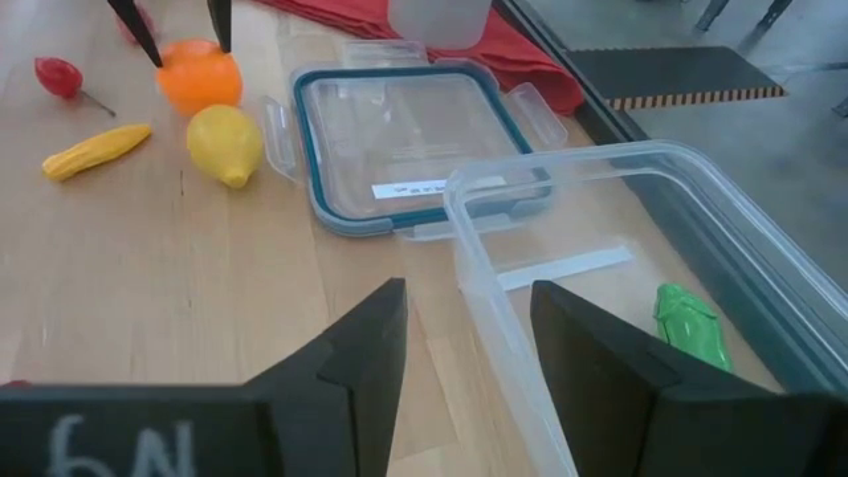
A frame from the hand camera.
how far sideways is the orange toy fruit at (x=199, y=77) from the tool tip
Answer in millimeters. left by 159 millimeters
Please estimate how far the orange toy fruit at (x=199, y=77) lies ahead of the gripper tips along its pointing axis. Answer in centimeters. 20.6 centimeters
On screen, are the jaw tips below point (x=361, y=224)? yes
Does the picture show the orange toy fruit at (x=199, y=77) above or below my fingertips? above
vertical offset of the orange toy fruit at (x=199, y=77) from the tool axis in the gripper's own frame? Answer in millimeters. up by 55 millimeters
